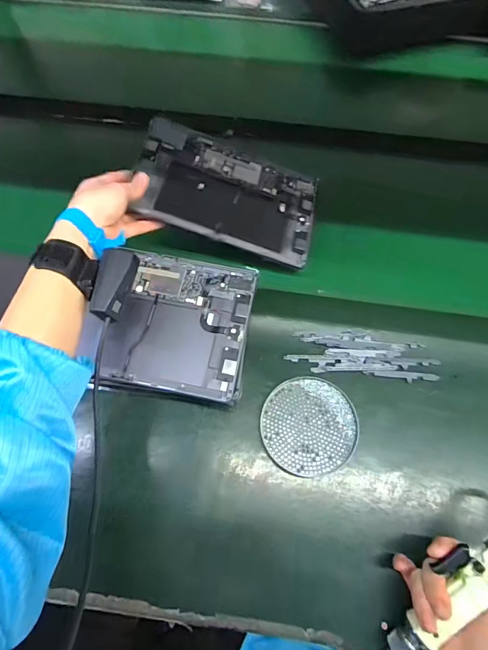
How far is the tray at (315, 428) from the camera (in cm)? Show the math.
Edges: (308, 376), (308, 479)
True size ~ 12.4 cm
Apparent size = 479 - 376 = 103 px
Focal length ~ 390 px
Distance = focal length * true size / apparent size = 390 * 12.4 / 103 = 47.0 cm
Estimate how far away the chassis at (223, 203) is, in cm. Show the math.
Edges: (137, 164), (312, 225)
True size ~ 26.0 cm
Apparent size = sqrt((312 - 137)**2 + (225 - 164)**2) = 185 px
Distance = focal length * true size / apparent size = 390 * 26.0 / 185 = 54.8 cm
